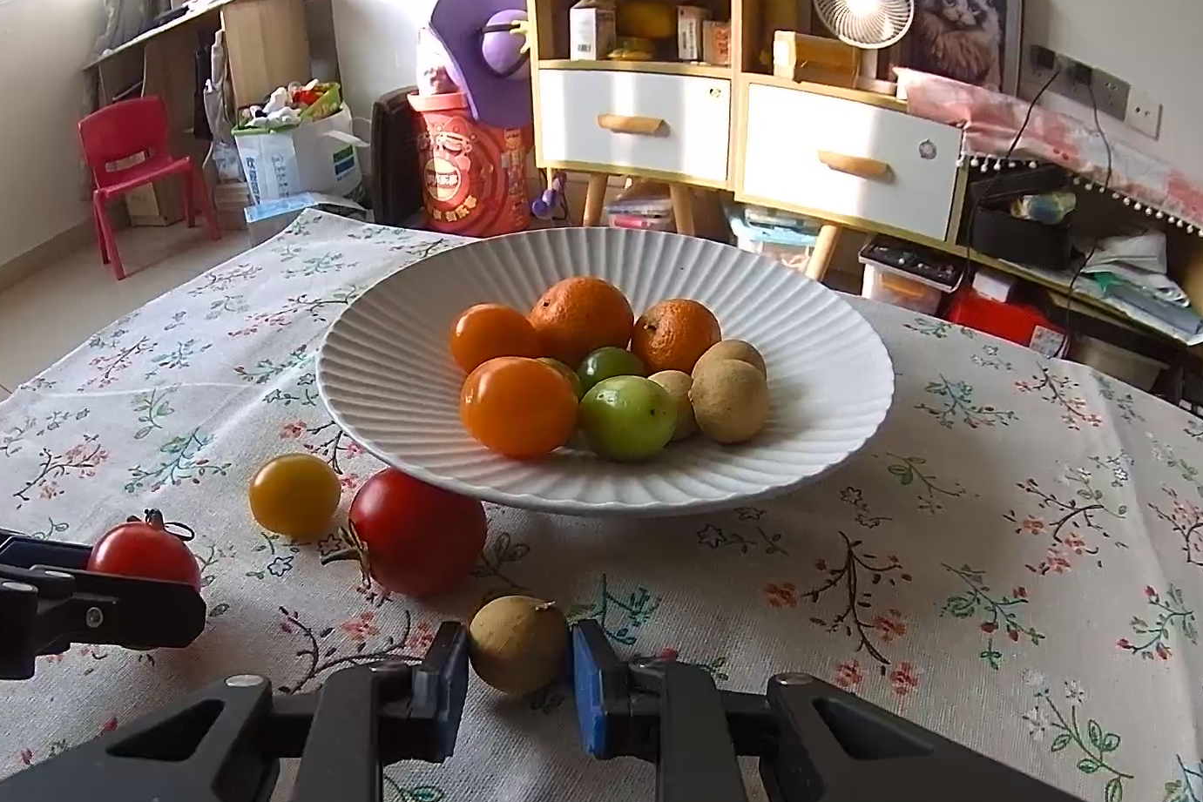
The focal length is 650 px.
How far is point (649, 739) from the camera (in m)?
0.09
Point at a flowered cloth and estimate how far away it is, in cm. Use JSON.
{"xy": [1009, 569], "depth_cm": 17.5}
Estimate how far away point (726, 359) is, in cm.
21.5
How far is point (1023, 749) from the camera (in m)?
0.12
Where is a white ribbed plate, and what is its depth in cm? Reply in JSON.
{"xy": [389, 375], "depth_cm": 23.2}
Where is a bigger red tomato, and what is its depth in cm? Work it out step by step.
Position in the image: (418, 533)
Opposite edges: (348, 513), (475, 560)
Size in pixels = √((475 − 348)² + (560 − 513)²) = 135 px
Actual size ≈ 3.9 cm
Depth = focal length × actual size ÷ size in pixels = 650 × 3.9 ÷ 135 = 18.8 cm
